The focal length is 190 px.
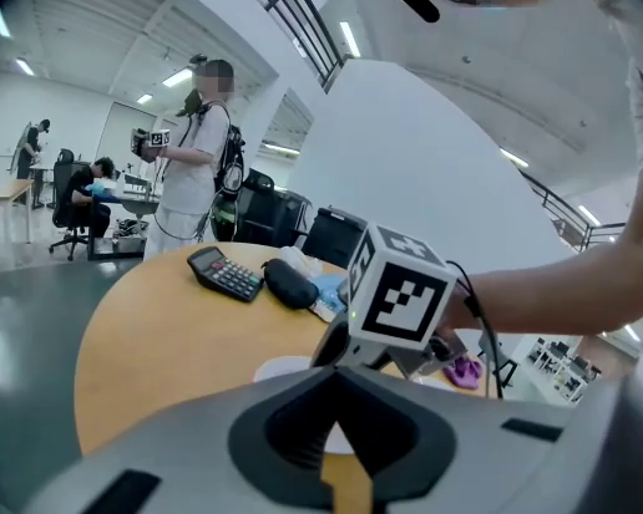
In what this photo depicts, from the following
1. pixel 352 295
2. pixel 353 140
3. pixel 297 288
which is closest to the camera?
pixel 352 295

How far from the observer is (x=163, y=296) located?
249 millimetres

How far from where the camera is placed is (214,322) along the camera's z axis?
253mm

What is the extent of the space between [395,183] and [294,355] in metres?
2.346

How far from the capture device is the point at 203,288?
31.8 cm

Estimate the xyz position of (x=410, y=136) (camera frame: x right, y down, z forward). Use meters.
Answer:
(1.094, -1.567, 2.042)

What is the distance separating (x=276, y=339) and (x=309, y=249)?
156.6 cm

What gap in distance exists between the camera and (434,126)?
1924 mm

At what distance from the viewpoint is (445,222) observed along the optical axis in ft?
6.315

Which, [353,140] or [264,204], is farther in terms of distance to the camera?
[353,140]

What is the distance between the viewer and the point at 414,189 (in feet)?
6.725

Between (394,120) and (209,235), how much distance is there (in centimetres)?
274.2

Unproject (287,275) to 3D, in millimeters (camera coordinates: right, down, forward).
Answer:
(-72, 39, 391)

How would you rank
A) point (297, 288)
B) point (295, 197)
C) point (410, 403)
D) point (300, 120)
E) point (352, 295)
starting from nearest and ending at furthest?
point (410, 403)
point (352, 295)
point (297, 288)
point (295, 197)
point (300, 120)

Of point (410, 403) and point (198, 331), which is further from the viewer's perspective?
point (198, 331)

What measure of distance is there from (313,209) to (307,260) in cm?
206.7

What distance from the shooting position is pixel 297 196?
2056 millimetres

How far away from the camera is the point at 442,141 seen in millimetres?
1894

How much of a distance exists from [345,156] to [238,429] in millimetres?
2739

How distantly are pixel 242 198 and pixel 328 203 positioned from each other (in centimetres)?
120.8

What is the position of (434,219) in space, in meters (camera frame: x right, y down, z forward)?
(1.309, -0.462, 1.971)

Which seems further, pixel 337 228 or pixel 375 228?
pixel 337 228

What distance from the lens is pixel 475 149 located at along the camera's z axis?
1748 millimetres
